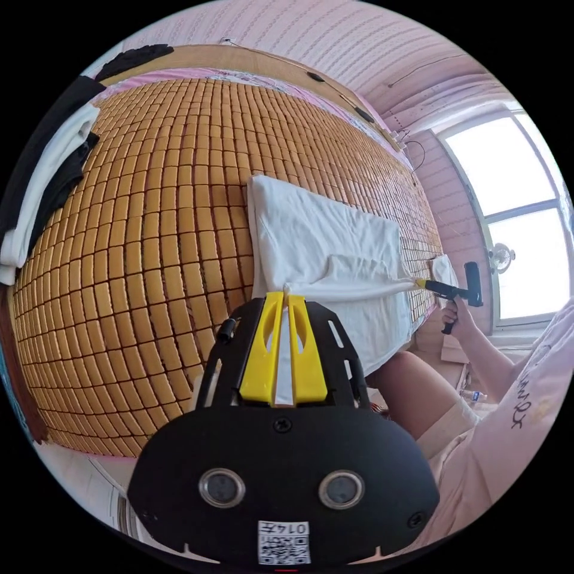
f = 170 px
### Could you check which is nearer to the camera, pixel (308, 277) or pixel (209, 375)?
pixel (209, 375)

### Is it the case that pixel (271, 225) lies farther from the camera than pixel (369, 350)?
no

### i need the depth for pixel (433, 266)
23 in

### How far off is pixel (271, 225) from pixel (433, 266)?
30 in

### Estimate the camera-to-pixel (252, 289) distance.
8 in

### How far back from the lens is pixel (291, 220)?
10 in

